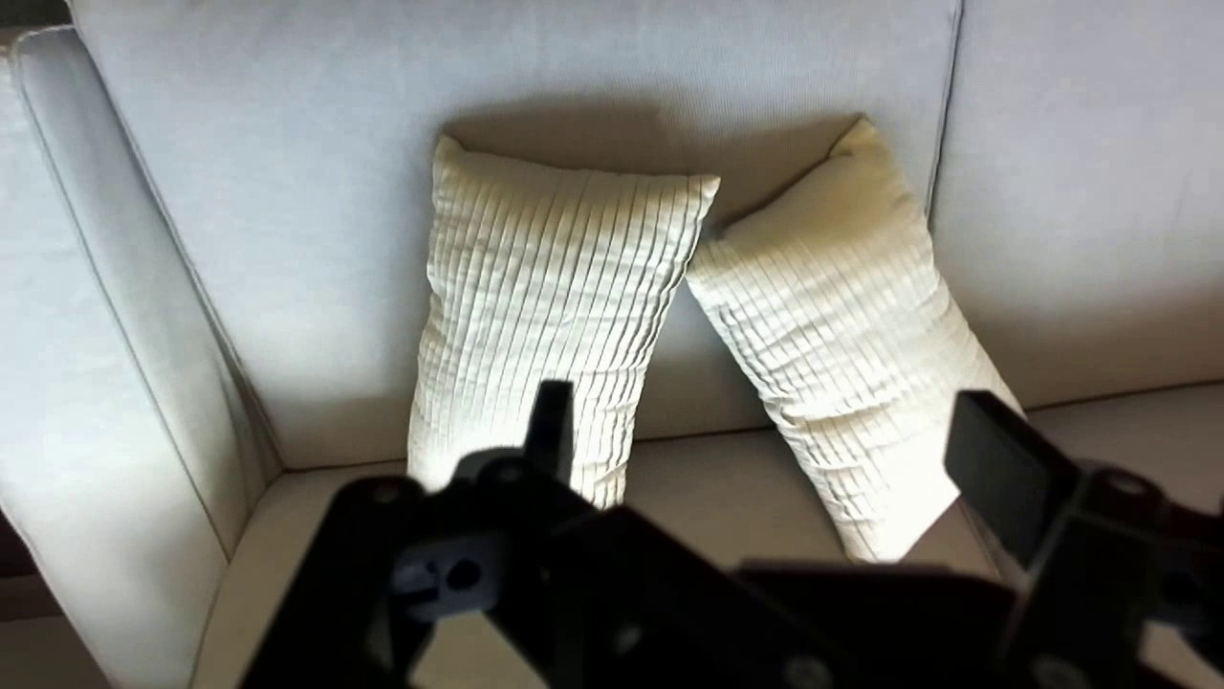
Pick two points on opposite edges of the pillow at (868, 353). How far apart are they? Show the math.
Physical size ≈ 37.1 cm
Edge pixels: (777, 199), (954, 497)
Size in the image = √((954 - 777)² + (497 - 199)²) = 347 px
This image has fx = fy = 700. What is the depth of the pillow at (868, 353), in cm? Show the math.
Depth = focal length × physical size / size in the image = 700 × 37.1 / 347 = 74.8 cm
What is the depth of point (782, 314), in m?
0.704
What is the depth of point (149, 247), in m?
0.754
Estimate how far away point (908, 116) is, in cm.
76.5
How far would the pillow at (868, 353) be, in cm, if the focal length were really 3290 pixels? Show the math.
Depth = focal length × physical size / size in the image = 3290 × 37.1 / 347 = 351.8 cm
